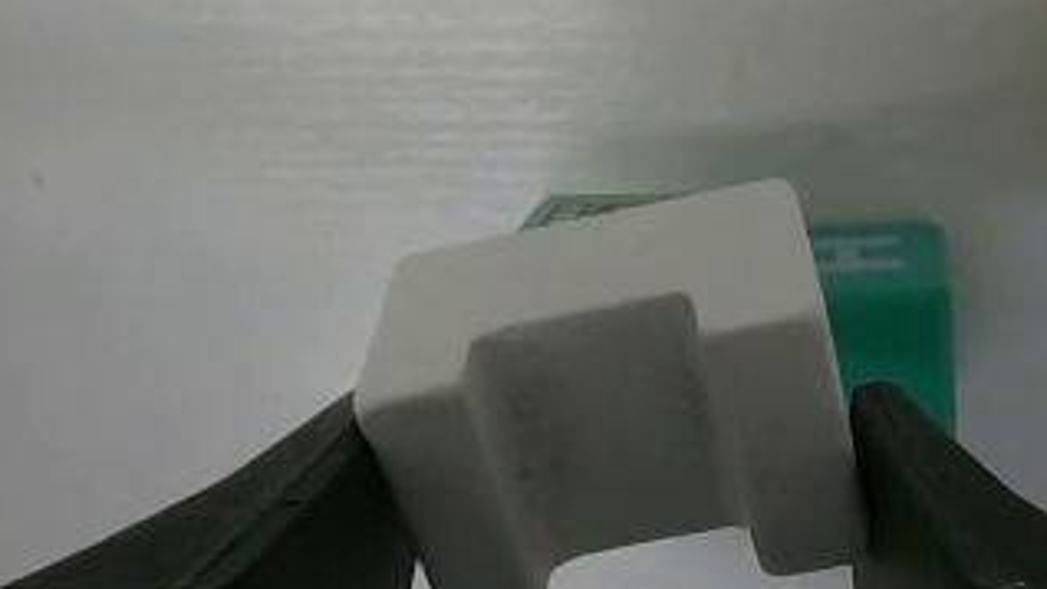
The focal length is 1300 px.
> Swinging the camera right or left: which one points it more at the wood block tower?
right
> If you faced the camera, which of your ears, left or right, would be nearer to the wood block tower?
left
